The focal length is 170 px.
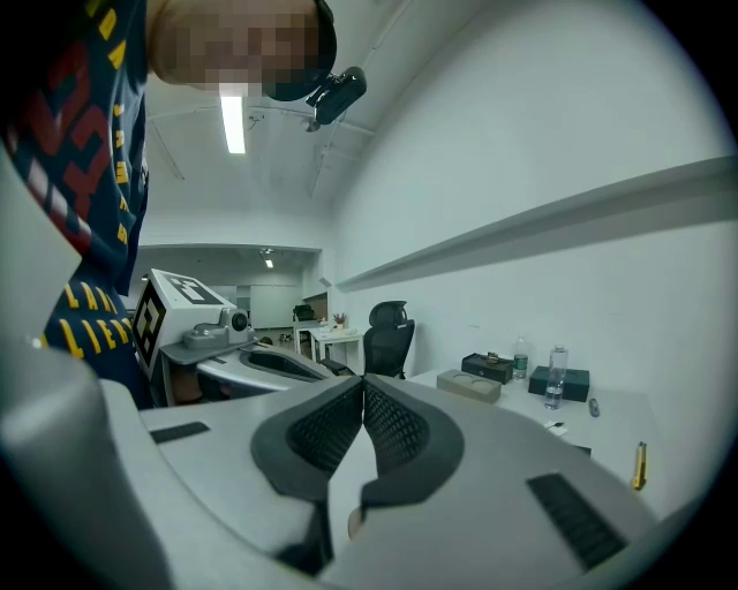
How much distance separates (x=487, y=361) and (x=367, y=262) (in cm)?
141.5

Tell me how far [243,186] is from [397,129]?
2.676 metres

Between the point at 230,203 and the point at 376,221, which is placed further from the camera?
the point at 230,203

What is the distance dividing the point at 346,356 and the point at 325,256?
5.919ft

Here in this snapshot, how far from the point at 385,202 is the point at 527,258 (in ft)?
3.992

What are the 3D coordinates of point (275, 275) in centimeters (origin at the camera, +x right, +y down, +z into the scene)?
(-227.1, -33.5, 400.8)

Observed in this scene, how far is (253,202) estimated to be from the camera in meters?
2.479

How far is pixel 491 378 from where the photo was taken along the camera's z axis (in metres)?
0.673

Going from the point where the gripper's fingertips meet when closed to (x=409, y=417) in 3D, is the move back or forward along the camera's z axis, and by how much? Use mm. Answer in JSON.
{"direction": "back", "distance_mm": 40}

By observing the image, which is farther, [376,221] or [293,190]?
[293,190]

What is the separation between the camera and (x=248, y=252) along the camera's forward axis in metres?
3.718

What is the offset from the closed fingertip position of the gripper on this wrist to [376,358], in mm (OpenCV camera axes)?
(64, 385, 950)

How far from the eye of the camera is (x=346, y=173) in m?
2.409

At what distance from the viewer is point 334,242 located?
2.903 m

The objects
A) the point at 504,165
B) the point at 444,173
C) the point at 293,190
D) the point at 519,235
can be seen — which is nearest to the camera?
the point at 504,165

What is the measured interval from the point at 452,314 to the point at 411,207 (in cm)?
80.6

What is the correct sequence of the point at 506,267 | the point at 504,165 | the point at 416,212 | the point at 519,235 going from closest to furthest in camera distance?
the point at 504,165, the point at 519,235, the point at 506,267, the point at 416,212

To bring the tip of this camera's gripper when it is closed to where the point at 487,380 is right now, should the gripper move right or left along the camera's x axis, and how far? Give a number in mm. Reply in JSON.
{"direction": "right", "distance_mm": 492}

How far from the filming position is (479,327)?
2.933 feet

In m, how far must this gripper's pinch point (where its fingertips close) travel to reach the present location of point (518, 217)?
0.902

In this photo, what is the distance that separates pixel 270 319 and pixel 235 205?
2.632m

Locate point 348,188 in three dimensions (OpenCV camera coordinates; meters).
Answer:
(-0.269, -1.472, 2.329)

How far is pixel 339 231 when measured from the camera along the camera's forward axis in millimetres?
2685

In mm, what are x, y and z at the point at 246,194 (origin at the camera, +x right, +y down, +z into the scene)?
(-2065, -1629, 2415)

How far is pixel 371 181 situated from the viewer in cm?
171.5

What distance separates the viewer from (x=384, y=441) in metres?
0.079

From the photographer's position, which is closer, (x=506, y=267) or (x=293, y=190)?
(x=506, y=267)
